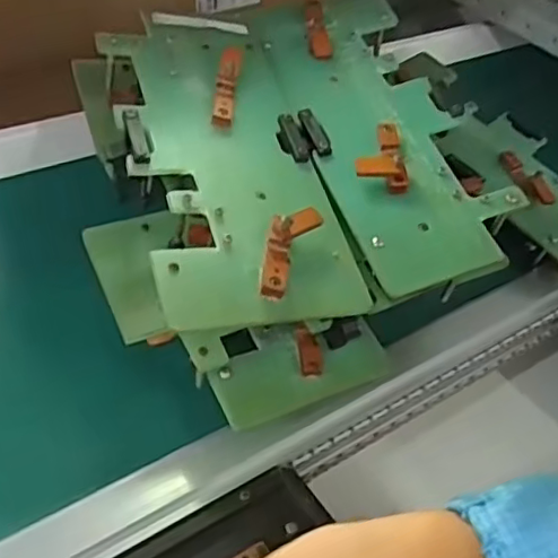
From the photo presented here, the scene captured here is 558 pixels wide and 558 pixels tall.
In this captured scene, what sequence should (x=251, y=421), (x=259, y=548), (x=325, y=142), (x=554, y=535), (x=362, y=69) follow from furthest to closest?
1. (x=362, y=69)
2. (x=325, y=142)
3. (x=251, y=421)
4. (x=259, y=548)
5. (x=554, y=535)

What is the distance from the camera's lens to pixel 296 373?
0.482 metres

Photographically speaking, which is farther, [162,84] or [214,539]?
[162,84]

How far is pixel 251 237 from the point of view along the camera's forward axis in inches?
17.04

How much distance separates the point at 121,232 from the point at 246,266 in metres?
0.117

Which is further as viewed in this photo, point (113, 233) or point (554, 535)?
point (113, 233)

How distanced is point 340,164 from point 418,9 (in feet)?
2.300

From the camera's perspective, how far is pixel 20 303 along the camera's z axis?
55.0 cm

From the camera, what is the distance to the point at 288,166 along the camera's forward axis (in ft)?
1.566

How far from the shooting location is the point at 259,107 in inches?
20.12

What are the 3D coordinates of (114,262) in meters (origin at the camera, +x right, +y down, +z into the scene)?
(-0.114, -0.011, 0.470)

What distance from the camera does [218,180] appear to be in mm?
459

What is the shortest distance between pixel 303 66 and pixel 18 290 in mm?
296

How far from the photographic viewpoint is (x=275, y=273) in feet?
1.329

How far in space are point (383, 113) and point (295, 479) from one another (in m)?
0.282

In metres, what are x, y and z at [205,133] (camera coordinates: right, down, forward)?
(-0.052, -0.102, 0.478)

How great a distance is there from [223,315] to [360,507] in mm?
278

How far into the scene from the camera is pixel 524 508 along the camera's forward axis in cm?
30.9

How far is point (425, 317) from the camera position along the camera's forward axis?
563 millimetres

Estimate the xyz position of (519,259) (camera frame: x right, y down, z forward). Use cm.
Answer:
(23.1, -1.9, 64.5)

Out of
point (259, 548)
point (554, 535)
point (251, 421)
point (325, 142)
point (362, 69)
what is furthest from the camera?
point (362, 69)

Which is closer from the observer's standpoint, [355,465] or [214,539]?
[214,539]

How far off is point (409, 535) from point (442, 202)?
25.3 cm
